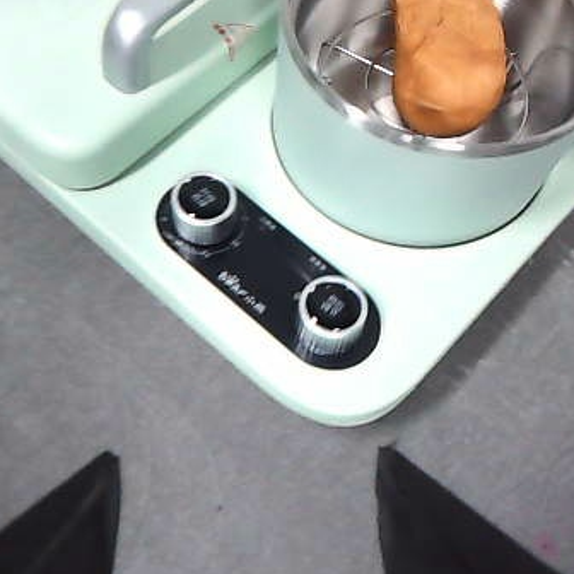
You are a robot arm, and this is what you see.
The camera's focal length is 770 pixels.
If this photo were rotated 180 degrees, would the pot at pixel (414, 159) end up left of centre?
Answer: Yes.
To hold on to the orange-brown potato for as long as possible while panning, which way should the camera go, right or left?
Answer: Right.
